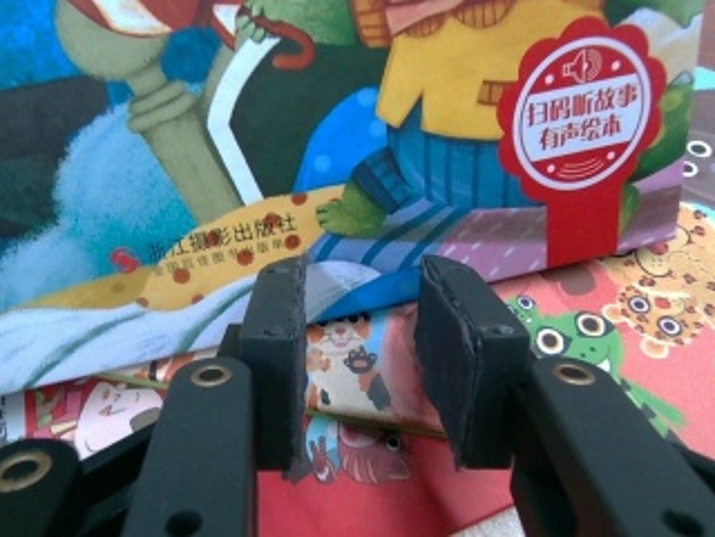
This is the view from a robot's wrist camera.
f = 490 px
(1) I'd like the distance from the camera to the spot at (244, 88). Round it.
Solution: 0.09 m
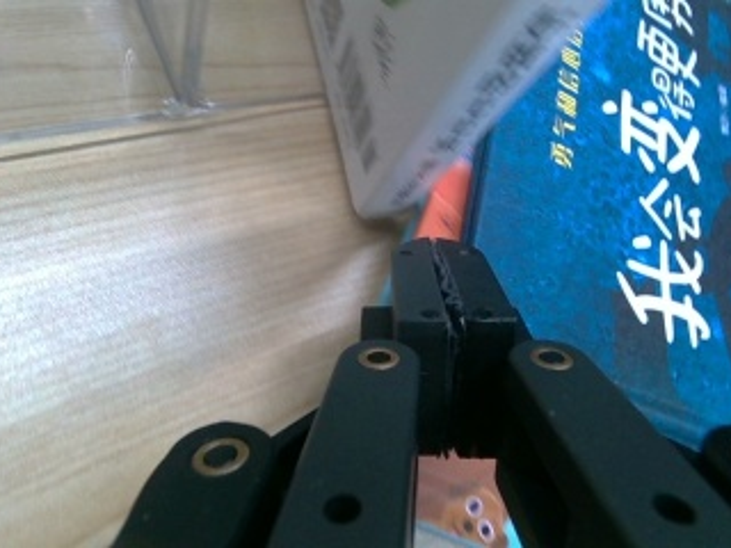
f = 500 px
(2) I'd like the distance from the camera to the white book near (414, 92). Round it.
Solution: 0.10 m
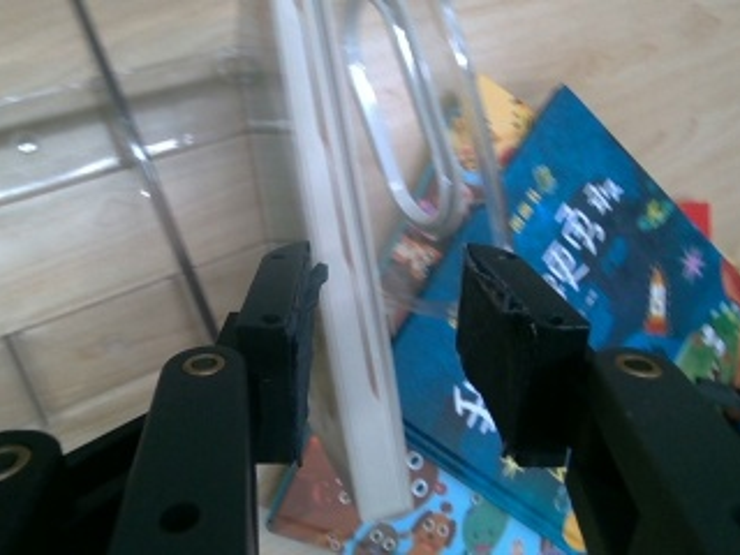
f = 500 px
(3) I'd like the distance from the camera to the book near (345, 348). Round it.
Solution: 0.14 m
